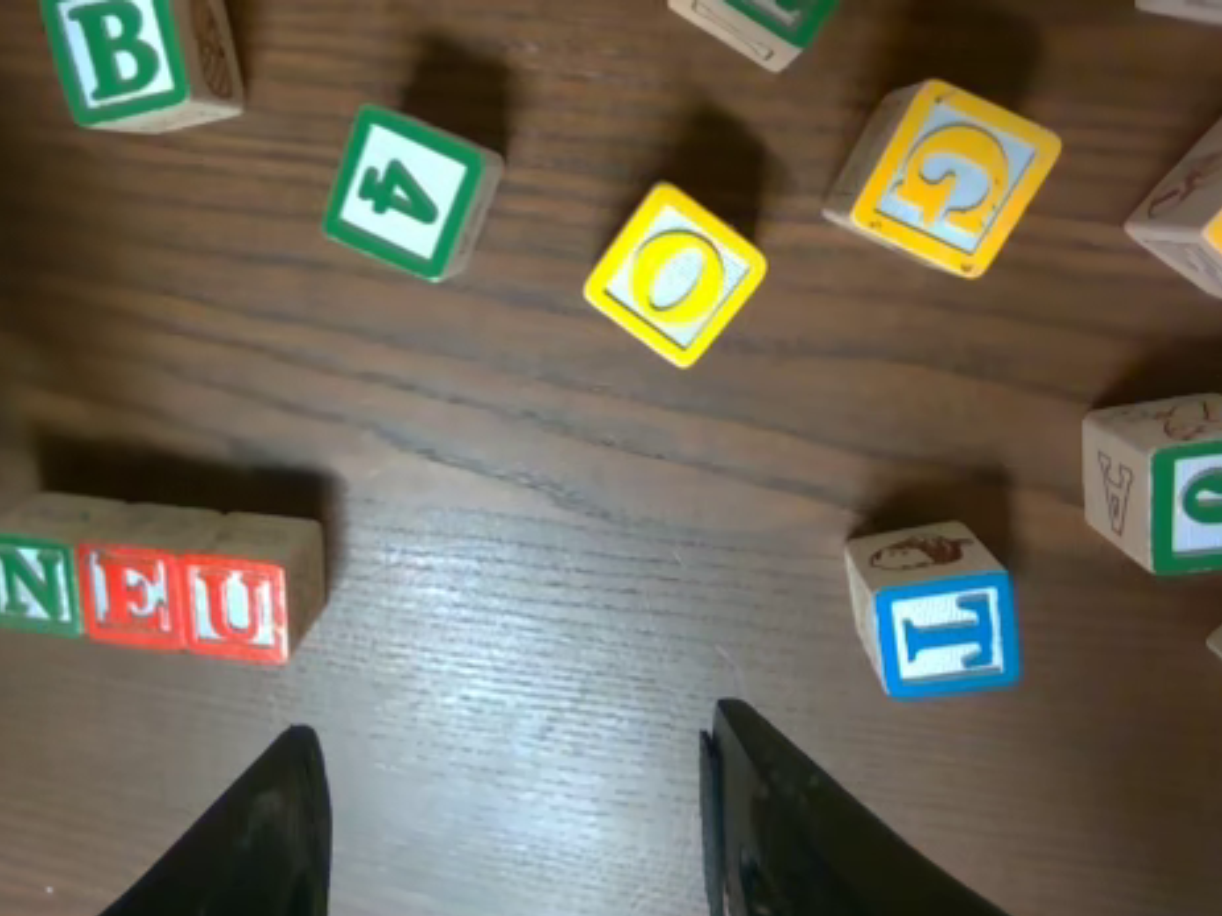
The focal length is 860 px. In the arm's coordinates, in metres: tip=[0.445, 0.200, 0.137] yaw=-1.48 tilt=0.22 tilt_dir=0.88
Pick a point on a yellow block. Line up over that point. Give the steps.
Yellow block: at (679, 273)
Spot straight below the gripper: (581, 460)
Offset right in the image ≈ 0.022 m
Offset up in the image ≈ 0.051 m
Image right, in the arm's axes = (cos(yaw), sin(yaw)) = (cos(-1.48), sin(-1.48)) = (0.091, -0.996)
Image up, in the arm's axes = (-sin(yaw), cos(yaw)) = (0.996, 0.091)
Move = offset right × image right + offset up × image up = 0.022 × (0.091, -0.996) + 0.051 × (0.996, 0.091) = (0.053, -0.017) m
Goal = tip + move = (0.445, 0.200) + (0.053, -0.017) = (0.498, 0.183) m
Distance to move = √(0.053² + (-0.017)²) = 0.056 m
Lined up already (within 0.02 m)? 0.056 ≥ 0.02, so no
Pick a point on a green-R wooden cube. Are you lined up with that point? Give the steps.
Green-R wooden cube: at (415, 175)
Spot straight below the gripper: (581, 460)
Offset right in the image ≈ -0.036 m
Offset up in the image ≈ 0.072 m
Image right, in the arm's axes = (cos(yaw), sin(yaw)) = (cos(-1.48), sin(-1.48)) = (0.091, -0.996)
Image up, in the arm's axes = (-sin(yaw), cos(yaw)) = (0.996, 0.091)
Move = offset right × image right + offset up × image up = -0.036 × (0.091, -0.996) + 0.072 × (0.996, 0.091) = (0.068, 0.042) m
Goal = tip + move = (0.445, 0.200) + (0.068, 0.042) = (0.513, 0.242) m
Distance to move = √(0.068² + 0.042²) = 0.080 m
Lined up (within 0.02 m)? 0.080 ≥ 0.02, so no
